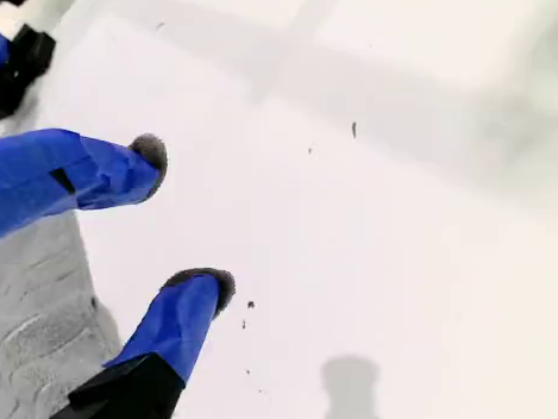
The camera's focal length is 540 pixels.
1. Please report the distance between the lens and pixel (x=420, y=207). Give it in cm. Just the number.
19.8
2. If I'm looking through this camera, how far away is pixel (x=497, y=82)? Give it in cm. Just the number.
20.0
3. Is pixel (x=351, y=133) located more distant from the camera compared to pixel (x=409, y=393)? Yes or no?
Yes.
4. am i right that pixel (x=174, y=52) is further from camera than pixel (x=484, y=52)
Yes or no?
Yes.
